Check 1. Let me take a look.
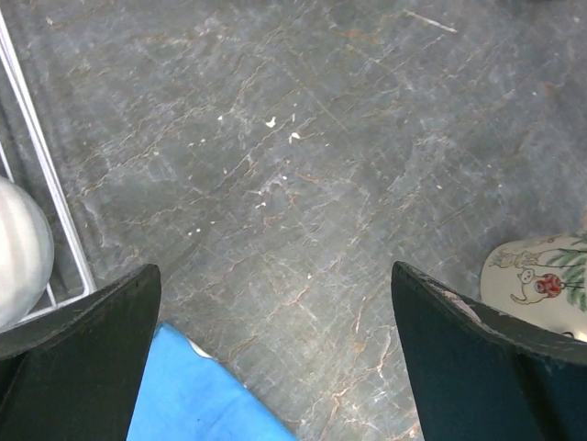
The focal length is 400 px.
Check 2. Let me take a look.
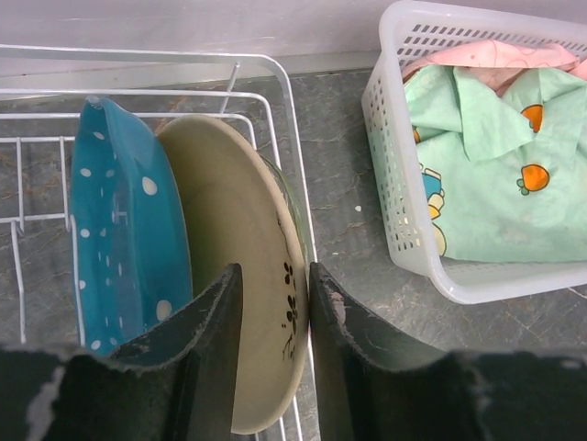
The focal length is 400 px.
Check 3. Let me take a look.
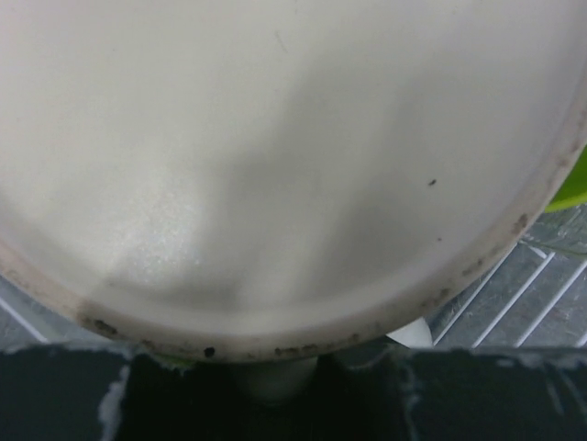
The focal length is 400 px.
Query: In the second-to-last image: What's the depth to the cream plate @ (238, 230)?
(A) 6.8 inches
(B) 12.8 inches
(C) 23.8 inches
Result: (A) 6.8 inches
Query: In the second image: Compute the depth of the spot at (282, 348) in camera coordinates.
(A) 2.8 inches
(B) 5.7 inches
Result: (B) 5.7 inches
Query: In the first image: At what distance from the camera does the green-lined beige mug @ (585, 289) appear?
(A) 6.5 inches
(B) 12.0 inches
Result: (B) 12.0 inches
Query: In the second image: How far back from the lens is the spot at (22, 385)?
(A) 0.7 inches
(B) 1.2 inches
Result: (B) 1.2 inches
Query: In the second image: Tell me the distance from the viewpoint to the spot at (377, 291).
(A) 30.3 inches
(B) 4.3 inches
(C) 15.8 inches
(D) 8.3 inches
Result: (C) 15.8 inches
